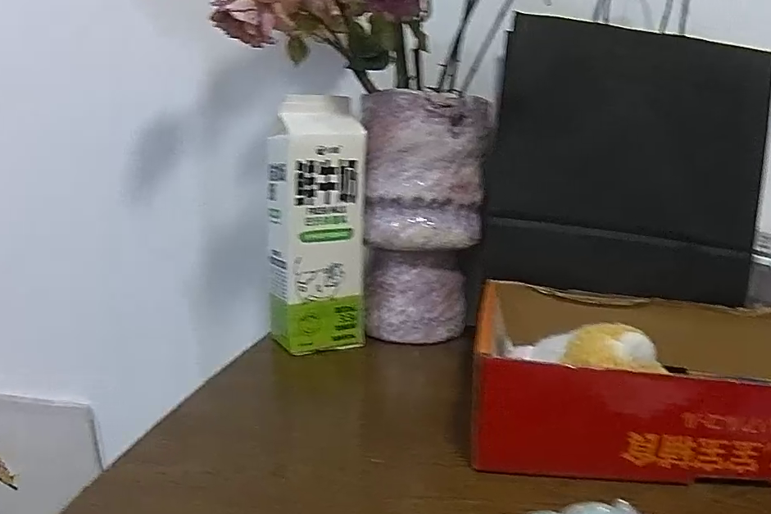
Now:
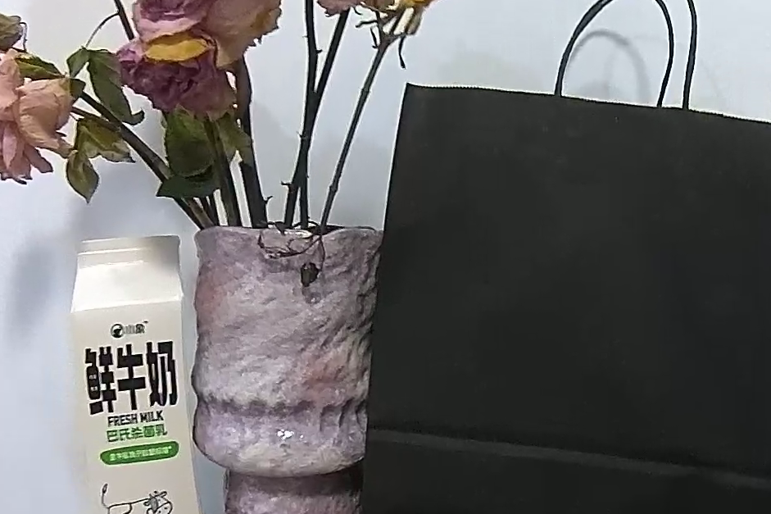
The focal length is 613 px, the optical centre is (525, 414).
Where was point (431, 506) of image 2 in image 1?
[528, 266]
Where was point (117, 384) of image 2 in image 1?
[317, 186]
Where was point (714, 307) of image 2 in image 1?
[699, 147]
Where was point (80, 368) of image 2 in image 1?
[291, 175]
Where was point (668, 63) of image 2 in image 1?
[666, 6]
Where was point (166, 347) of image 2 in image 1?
[352, 164]
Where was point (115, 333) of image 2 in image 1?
[319, 151]
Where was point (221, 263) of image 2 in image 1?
[393, 112]
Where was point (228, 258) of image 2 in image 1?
[400, 108]
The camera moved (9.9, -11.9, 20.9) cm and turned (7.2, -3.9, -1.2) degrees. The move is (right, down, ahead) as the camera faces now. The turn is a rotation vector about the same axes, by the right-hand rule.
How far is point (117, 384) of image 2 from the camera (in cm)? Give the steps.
Same point in image 1: (317, 186)
Lens distortion: too large to triangulate
Estimated depth ≈ 30.1 cm
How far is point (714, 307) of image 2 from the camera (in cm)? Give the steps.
Same point in image 1: (699, 147)
Lens distortion: too large to triangulate
Estimated depth ≈ 31.5 cm
